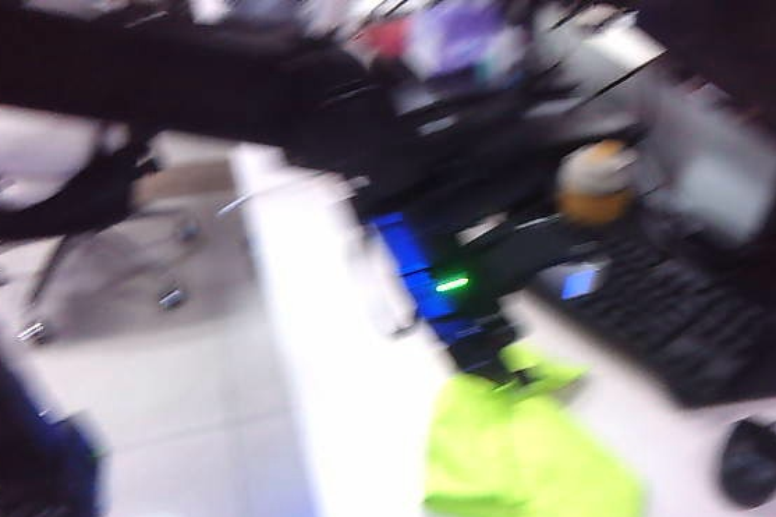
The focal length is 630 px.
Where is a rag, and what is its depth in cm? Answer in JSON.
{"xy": [530, 466], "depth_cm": 58.8}
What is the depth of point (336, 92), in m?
0.303
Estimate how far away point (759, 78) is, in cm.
61.8
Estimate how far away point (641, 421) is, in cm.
64.1
